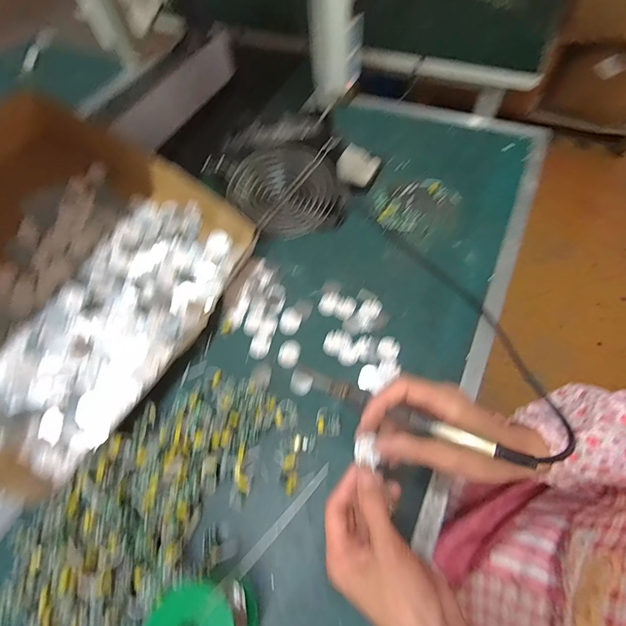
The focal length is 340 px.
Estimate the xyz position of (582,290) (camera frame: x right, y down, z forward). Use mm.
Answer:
(998, -85, 1267)

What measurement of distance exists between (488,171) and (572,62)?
4.503 ft

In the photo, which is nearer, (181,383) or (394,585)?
(394,585)

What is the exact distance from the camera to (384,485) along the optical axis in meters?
0.28

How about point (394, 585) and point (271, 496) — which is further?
point (271, 496)

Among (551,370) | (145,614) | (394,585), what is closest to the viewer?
(394,585)

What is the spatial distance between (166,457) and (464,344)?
0.34 metres

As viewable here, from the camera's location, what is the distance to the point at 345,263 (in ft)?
1.58

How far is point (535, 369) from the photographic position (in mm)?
1141

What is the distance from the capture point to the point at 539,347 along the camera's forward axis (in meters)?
1.18

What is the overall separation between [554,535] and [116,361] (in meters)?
0.49

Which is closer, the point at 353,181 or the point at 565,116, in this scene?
the point at 353,181

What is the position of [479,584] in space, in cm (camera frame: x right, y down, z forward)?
(17.1, 27.9, 35.1)

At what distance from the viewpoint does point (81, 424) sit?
1.223 feet

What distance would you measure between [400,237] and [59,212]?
45.7 centimetres

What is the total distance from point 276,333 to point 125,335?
0.18m

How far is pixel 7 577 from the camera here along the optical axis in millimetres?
311

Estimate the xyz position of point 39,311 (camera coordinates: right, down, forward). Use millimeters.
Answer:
(-324, -2, 405)

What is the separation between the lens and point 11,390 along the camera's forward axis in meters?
0.37

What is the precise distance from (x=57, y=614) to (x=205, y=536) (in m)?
0.12

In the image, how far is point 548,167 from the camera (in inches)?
58.07

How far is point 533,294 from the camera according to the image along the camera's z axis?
1.28 metres

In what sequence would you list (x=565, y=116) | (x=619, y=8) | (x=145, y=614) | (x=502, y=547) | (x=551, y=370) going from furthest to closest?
(x=565, y=116), (x=619, y=8), (x=551, y=370), (x=502, y=547), (x=145, y=614)
